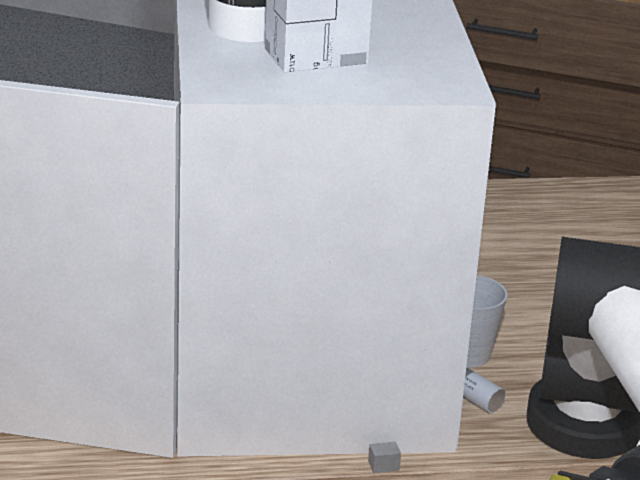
[request] How far from the camera would you say the surface at <504, 323> is (meters)? Just the number.
[reply] 2.20
[request] Find the depth of the block at <384, 457>. Measure in meters. Just the number.
[reply] 1.90
[request] What distance is the battery at <483, 392> from the camera at (meters)? Just the number.
[reply] 2.01
[request] How much distance lies between the surface at <333, 170> and the block at <384, 457>, point to point (meters)? Just the number.
[reply] 0.35
